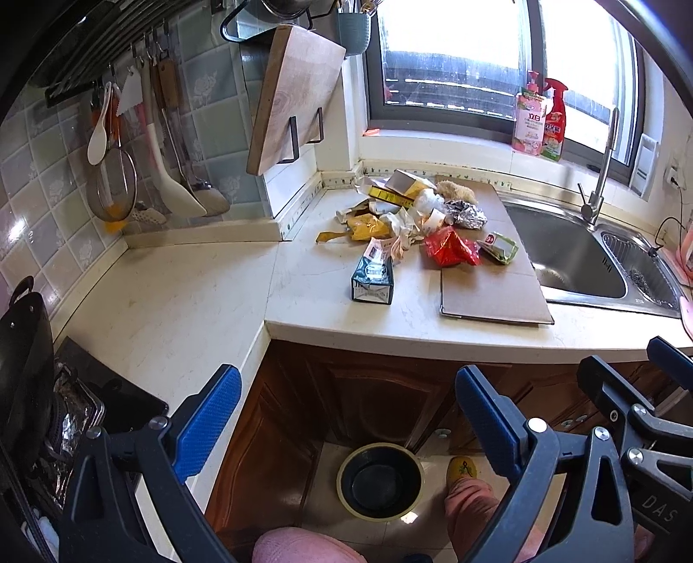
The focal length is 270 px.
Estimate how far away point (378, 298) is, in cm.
33.8
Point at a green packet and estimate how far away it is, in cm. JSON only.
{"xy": [499, 247], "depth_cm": 38.4}
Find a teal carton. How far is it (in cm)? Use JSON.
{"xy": [374, 280], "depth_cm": 32.2}
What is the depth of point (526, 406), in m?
0.42
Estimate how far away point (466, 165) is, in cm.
62.7
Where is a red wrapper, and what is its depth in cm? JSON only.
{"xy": [451, 248], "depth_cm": 36.4}
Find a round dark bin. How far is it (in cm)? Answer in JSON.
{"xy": [380, 482], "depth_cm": 75.7}
